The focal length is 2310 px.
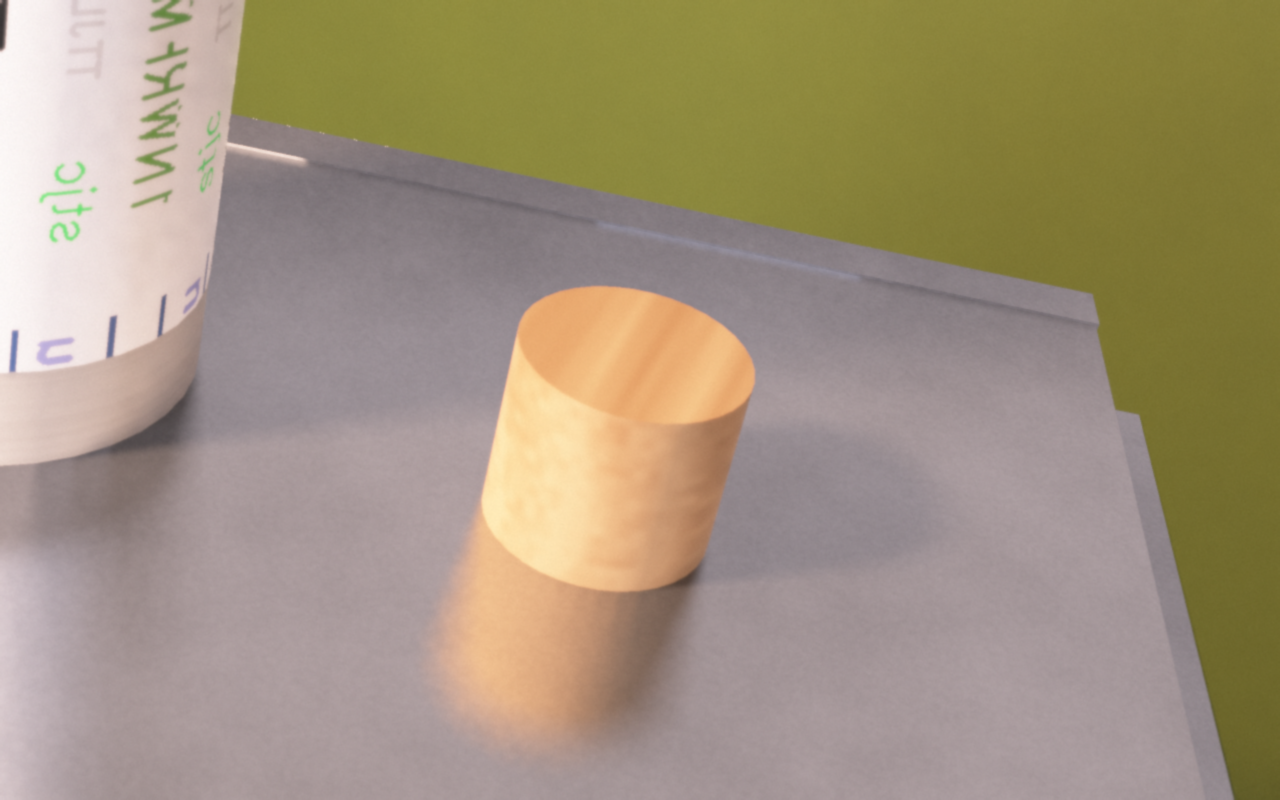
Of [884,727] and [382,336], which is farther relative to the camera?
[382,336]

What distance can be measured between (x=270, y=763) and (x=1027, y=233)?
25.76 inches

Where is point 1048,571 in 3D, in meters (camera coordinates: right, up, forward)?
(0.059, -0.025, 0.335)

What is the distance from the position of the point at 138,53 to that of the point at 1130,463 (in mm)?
186

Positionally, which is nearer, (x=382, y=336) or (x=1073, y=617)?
(x=1073, y=617)

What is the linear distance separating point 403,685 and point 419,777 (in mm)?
16

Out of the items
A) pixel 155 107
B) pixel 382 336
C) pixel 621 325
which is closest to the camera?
pixel 155 107

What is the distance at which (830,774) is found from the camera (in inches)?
11.36

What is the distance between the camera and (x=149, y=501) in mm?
305

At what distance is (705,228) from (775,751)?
0.425 ft

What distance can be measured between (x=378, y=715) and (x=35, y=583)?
0.046 m

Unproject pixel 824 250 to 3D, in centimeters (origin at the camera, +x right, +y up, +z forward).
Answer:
(3.2, 2.6, 39.9)

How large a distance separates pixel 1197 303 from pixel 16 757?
2.200 ft

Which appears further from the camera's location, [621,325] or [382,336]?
[382,336]

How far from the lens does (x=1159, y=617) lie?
331 millimetres

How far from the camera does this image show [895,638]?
31.4cm

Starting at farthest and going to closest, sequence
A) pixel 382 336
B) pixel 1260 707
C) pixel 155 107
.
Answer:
pixel 1260 707
pixel 382 336
pixel 155 107

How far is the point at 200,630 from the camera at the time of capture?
286 millimetres

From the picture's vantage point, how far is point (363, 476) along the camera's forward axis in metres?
0.319

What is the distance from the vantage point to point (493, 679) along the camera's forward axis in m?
0.290

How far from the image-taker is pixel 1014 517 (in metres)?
0.344

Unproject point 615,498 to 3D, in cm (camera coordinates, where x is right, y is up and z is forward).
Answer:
(-0.3, -1.3, 30.1)

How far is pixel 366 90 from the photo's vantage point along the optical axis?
3.279 feet
